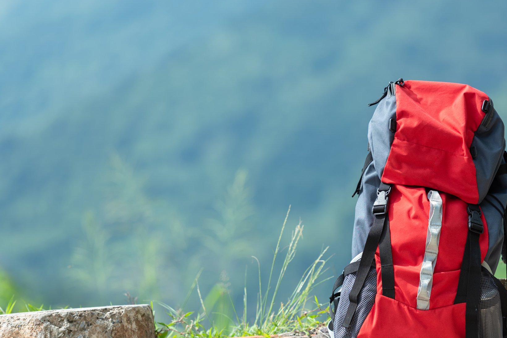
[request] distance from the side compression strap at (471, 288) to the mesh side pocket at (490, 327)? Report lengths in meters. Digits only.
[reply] 0.09
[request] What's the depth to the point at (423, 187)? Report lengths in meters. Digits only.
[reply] 1.47
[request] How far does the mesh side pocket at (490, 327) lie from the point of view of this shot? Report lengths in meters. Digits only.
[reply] 1.40
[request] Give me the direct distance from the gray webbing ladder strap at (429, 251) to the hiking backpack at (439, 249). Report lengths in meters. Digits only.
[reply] 0.02
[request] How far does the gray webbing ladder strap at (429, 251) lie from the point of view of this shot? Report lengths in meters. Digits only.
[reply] 1.39
